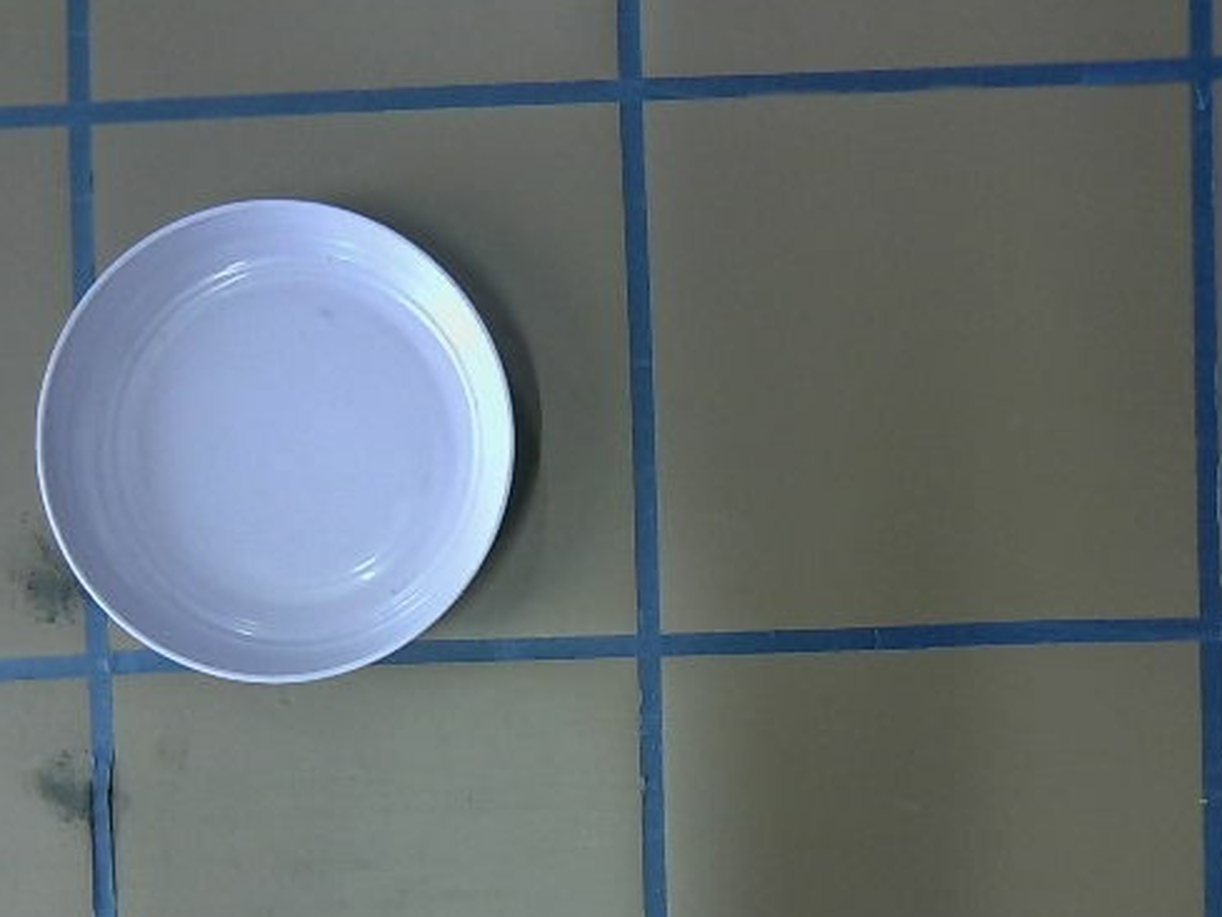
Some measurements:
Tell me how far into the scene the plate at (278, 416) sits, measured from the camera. 49.7 centimetres
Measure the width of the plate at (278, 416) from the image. 19.6 centimetres
